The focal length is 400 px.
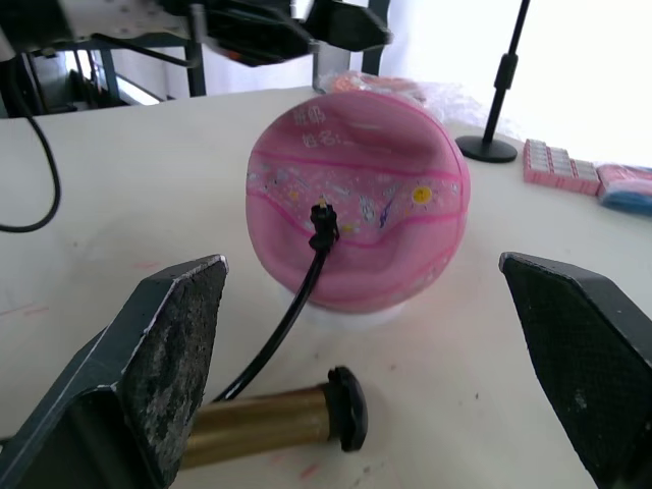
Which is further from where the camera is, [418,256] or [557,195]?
[557,195]

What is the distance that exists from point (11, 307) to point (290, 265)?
0.722 feet

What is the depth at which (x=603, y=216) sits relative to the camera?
1.574 ft

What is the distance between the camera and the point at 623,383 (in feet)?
0.204

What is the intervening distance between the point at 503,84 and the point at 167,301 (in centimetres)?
63.9

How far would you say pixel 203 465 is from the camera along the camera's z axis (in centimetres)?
18.8

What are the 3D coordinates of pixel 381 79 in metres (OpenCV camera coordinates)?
(0.111, -0.318, 0.779)

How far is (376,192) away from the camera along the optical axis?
0.294 meters

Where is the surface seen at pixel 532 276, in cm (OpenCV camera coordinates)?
(4.7, 0.8, 8.9)

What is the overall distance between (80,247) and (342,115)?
26.9 centimetres

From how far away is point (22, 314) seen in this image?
0.968 feet

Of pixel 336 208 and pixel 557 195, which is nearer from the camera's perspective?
pixel 336 208

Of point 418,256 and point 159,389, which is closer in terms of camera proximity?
point 159,389

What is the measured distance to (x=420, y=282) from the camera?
25.1 cm

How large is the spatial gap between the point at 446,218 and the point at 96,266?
295mm

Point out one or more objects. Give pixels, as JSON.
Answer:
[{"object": "needle", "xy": [323, 218]}]

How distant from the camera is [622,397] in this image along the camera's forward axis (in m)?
0.062

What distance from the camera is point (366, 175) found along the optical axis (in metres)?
0.302
